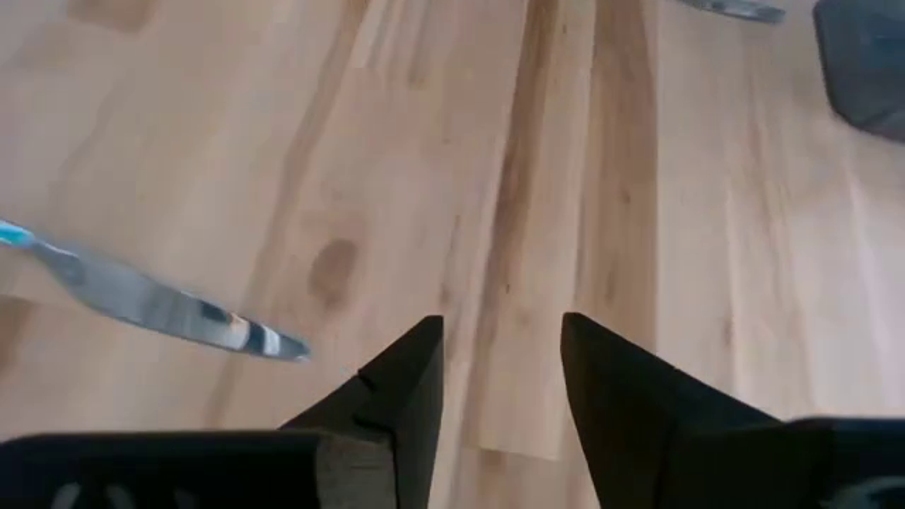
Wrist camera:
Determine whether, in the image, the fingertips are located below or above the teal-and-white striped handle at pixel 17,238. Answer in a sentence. The fingertips appear below the teal-and-white striped handle at pixel 17,238 in the image.
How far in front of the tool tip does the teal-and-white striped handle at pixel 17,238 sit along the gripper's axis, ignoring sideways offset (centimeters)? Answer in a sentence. The gripper's remaining advance to be level with the teal-and-white striped handle at pixel 17,238 is 6.8 cm.
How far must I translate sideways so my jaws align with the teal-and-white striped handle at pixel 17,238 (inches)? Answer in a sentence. The side-to-side move that centers the gripper on the teal-and-white striped handle at pixel 17,238 is 7.1 in left.
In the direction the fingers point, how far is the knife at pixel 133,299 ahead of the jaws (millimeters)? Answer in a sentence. Looking down the gripper's axis, the fingertips are behind the knife at pixel 133,299 by 62 mm.
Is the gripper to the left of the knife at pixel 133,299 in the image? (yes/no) No.
